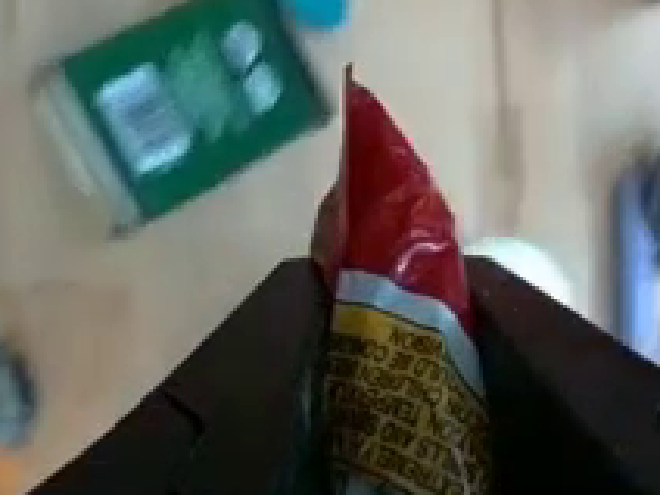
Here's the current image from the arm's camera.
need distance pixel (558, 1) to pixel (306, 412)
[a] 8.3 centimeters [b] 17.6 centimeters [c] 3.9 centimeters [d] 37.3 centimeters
[d]
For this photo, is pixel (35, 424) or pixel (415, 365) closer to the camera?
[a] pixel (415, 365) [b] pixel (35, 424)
[a]
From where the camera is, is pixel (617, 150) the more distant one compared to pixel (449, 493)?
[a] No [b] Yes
[b]
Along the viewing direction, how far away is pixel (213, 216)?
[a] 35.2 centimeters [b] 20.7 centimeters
[a]
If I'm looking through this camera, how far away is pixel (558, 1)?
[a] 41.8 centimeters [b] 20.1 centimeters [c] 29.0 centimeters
[a]
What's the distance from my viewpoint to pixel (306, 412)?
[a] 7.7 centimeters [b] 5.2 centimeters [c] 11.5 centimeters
[a]
